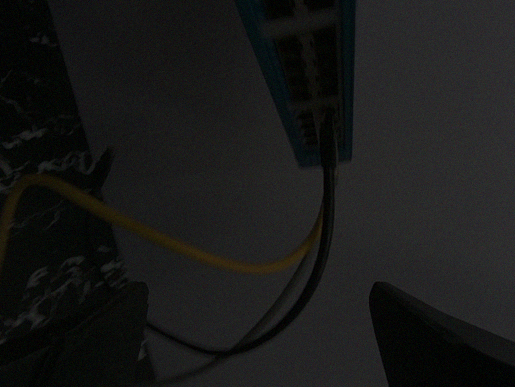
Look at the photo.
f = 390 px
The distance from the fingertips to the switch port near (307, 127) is 5 inches.
